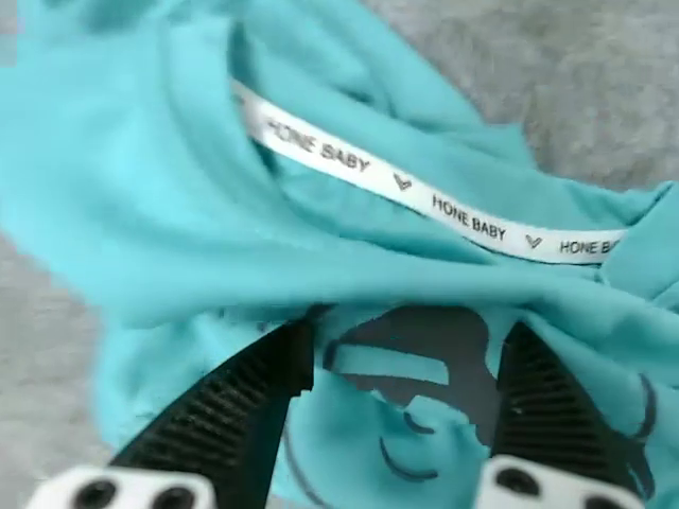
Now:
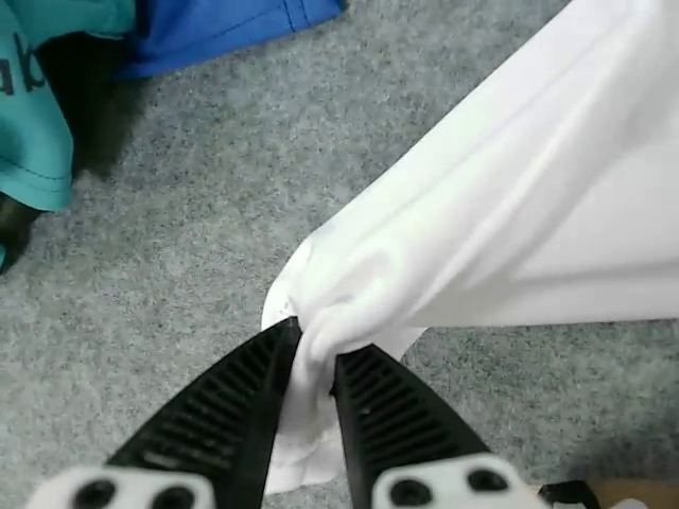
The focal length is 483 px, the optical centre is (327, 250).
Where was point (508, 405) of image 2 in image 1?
out of view
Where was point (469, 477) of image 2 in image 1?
on the gripper
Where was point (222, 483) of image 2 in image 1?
on the gripper
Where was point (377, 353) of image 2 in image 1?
on the gripper
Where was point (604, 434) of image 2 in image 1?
out of view
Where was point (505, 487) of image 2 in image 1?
on the gripper
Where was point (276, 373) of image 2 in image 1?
on the gripper
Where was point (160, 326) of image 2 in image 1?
out of view
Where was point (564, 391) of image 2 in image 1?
out of view
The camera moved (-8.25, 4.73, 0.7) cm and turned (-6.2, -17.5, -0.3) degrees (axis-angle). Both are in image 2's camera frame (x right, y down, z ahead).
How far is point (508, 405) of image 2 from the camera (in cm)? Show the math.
In image 1: out of view, so can't triangulate
Depth by eye: about 17.6 cm
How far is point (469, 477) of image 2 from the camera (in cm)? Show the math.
In image 1: it moves with the camera, so can't triangulate
Depth by eye: about 7.5 cm
